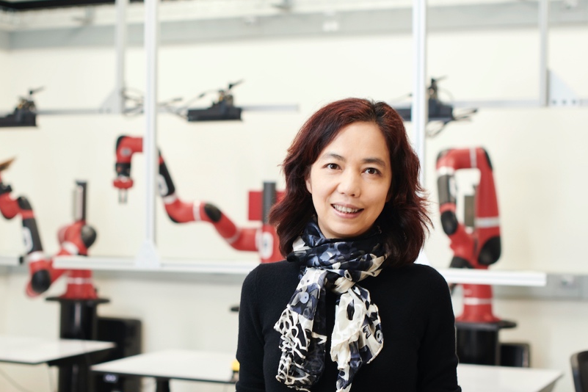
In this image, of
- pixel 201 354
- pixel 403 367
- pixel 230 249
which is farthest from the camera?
pixel 230 249

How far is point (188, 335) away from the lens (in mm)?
4724

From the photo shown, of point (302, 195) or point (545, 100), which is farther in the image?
point (545, 100)

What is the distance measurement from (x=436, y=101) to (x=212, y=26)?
2102mm

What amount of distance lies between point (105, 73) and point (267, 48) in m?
1.09

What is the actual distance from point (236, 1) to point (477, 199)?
1.85m

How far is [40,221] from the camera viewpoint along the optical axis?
5149 mm

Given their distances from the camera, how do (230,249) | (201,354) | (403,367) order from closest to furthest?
1. (403,367)
2. (201,354)
3. (230,249)

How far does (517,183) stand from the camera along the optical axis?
163 inches

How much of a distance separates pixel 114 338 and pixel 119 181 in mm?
1465

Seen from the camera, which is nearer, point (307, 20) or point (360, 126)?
point (360, 126)

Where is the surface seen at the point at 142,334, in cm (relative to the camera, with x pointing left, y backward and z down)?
(91, -478, 83)

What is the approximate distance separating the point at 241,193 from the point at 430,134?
148cm

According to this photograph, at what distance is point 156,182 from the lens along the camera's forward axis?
10.4 feet

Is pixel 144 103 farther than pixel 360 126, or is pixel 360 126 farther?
pixel 144 103

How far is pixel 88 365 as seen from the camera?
380cm

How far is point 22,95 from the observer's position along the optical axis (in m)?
5.21

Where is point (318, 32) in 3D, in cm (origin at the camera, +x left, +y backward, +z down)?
(-14, -454, -91)

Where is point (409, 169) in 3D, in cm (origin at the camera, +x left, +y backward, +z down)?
(-19, -132, -4)

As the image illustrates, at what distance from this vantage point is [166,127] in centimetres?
481

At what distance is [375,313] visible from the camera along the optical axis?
4.08 ft

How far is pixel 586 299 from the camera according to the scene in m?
4.02

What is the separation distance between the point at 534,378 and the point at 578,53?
5.55 feet
